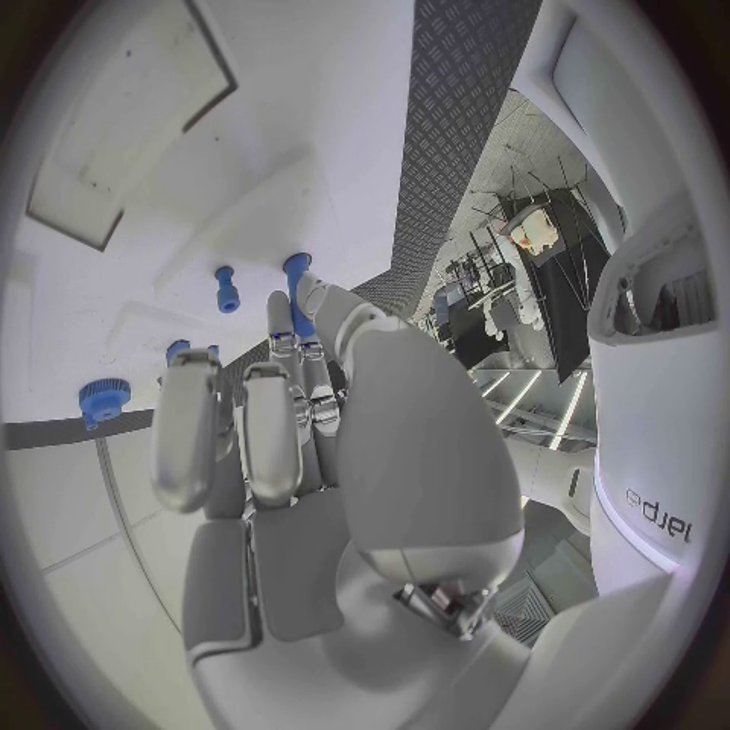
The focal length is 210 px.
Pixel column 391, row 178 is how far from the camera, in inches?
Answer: 4.2
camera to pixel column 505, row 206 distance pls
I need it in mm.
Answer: 1190
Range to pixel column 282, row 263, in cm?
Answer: 13.0
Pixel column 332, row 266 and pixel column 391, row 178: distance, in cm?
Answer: 7.7
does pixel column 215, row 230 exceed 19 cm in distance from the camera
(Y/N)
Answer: N
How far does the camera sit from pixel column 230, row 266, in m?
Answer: 0.104
